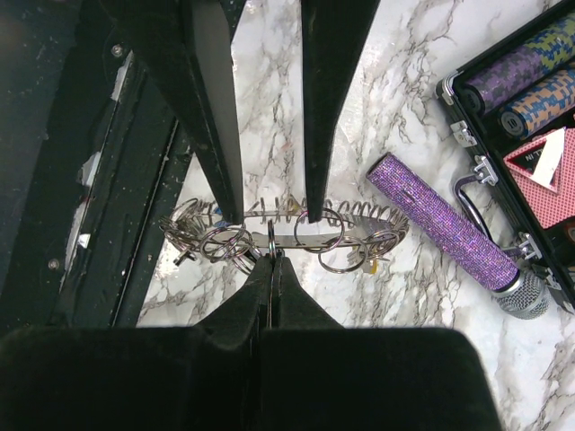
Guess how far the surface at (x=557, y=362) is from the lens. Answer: roughly 0.418m
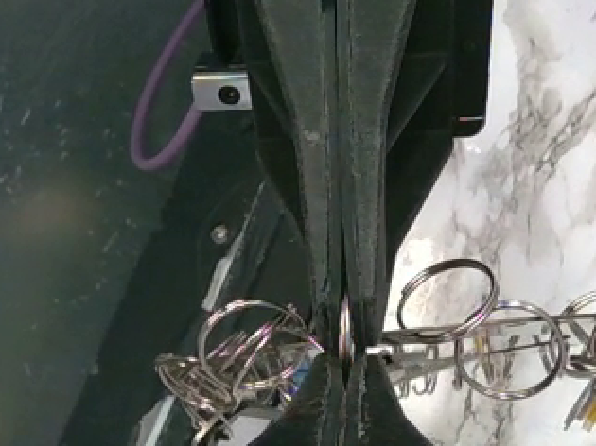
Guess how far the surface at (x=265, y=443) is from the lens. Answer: roughly 0.097m
